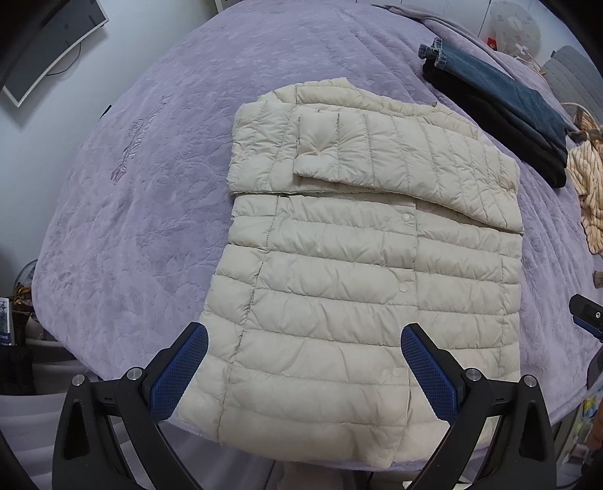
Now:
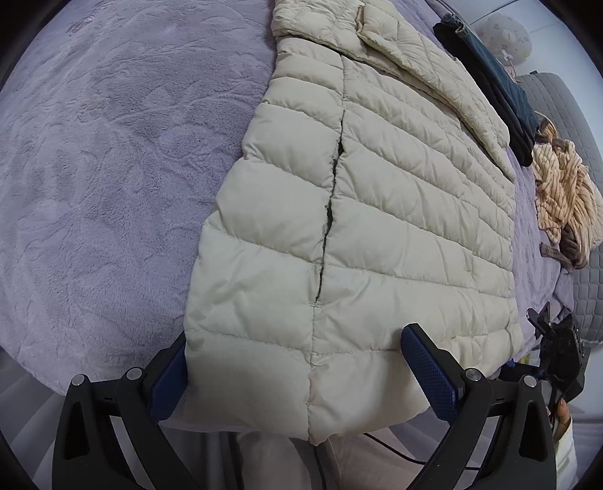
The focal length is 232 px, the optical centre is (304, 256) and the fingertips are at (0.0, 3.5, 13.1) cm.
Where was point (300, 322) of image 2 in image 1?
[216, 388]
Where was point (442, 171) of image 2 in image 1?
[357, 286]
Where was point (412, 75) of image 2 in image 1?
[344, 184]
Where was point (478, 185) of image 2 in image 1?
[435, 272]
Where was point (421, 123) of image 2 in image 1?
[339, 245]
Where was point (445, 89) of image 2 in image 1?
[382, 182]
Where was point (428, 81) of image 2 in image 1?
[360, 184]
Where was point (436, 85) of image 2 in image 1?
[370, 183]
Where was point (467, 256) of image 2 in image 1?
[393, 352]
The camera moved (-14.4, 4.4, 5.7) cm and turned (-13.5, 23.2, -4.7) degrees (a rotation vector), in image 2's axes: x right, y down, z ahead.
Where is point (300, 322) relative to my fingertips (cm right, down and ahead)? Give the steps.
Same point in image 1: (216, 388)
Lens distortion: too large to triangulate
Depth: about 9.2 cm
Right of the camera = (x - centre x) * depth / focal length = (300 - 304) * 9.2 / 232 = -0.2 cm
Down from the camera = (y - centre y) * depth / focal length = (322 - 256) * 9.2 / 232 = 2.6 cm
From the fingertips = (right, down, depth) - fingertips = (-0.2, 2.6, 9.2) - (0.0, 3.5, 13.1) = (-0.2, -0.9, -3.9) cm
Is that point where the fingertips would close? no
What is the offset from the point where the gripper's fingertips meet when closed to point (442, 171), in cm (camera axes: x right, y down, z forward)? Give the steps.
Same point in image 1: (357, 286)
Lens distortion: too large to triangulate
Depth: about 15.0 cm
Right of the camera: about 10.8 cm
Down from the camera: about -6.7 cm
From the fingertips = (right, down, depth) - fingertips = (10.8, -6.7, 15.0) - (0.0, 3.5, 13.1) = (10.8, -10.2, 1.9) cm
Is that point where the fingertips would close? no
